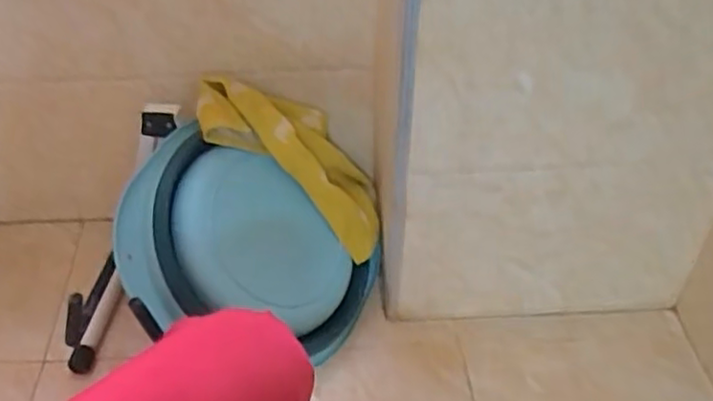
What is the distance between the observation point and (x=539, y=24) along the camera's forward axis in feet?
2.328

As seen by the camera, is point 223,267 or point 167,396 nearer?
point 167,396

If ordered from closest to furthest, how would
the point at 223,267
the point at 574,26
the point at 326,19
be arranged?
the point at 574,26, the point at 223,267, the point at 326,19

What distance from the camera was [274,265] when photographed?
2.857ft

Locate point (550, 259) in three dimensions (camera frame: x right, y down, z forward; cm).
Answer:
(26.2, 8.0, 97.0)

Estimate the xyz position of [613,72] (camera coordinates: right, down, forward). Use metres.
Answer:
(0.274, -0.138, 0.755)

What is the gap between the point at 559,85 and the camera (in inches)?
30.49

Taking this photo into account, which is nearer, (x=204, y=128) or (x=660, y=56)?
(x=660, y=56)

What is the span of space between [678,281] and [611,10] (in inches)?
18.70

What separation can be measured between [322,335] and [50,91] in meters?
0.522

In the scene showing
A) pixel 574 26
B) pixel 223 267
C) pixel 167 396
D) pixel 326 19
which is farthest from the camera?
pixel 326 19

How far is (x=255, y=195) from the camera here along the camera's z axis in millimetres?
872

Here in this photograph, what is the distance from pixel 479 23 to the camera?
70.9 centimetres

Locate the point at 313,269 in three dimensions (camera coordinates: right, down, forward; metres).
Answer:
(-0.057, 0.089, 0.901)

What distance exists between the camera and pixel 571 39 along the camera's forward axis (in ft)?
2.377

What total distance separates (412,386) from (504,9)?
0.524 metres

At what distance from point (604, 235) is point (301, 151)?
0.413 metres

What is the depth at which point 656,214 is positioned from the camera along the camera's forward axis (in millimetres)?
913

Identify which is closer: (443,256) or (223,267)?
(223,267)

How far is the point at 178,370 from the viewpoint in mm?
447

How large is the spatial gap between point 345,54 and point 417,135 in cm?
26.3

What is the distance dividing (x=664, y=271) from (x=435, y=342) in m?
0.328

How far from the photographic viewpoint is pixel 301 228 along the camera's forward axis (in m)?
0.893
